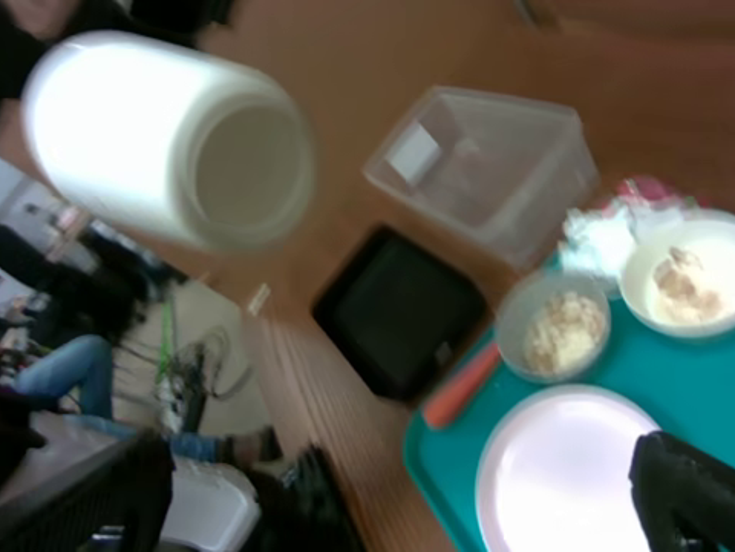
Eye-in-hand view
Work out whether the point at x=307, y=39 or the point at x=247, y=411 is the more distant one.
Answer: Ranking the point at x=307, y=39 and the point at x=247, y=411 by depth, the farther comes out as the point at x=247, y=411.
How far apart are the point at x=129, y=103 and the point at x=307, y=39 in real space, point to point (centimeters)? A rough figure will do.
Answer: The estimated distance from the point at x=307, y=39 to the point at x=129, y=103 is 78 cm.
Give me the direct distance from the point at x=695, y=220 to the point at x=645, y=229. Measure in centimeters. A rough figure will do.
Answer: From the point at x=695, y=220 to the point at x=645, y=229 it is 4 cm.
Estimate how far from the lens the point at x=323, y=316 is. Measure in centimeters. A rough figure will do.
Answer: Seen from the camera, the point at x=323, y=316 lies at a depth of 82 cm.
Give me the range from the camera to the point at x=129, y=103. Measure in centimeters. A rough figure will do.
Answer: Along the camera's viewing axis, the point at x=129, y=103 is 15 cm out.
how far away is the point at x=58, y=523 from the camera in this shot
Measure in centimeters. A rough figure will do.
Answer: Along the camera's viewing axis, the point at x=58, y=523 is 7 cm out.
For this image, determine the depth of the point at x=695, y=220. Measure in centimeters. A rough figure will do.
Answer: The point at x=695, y=220 lies at roughly 44 cm from the camera.
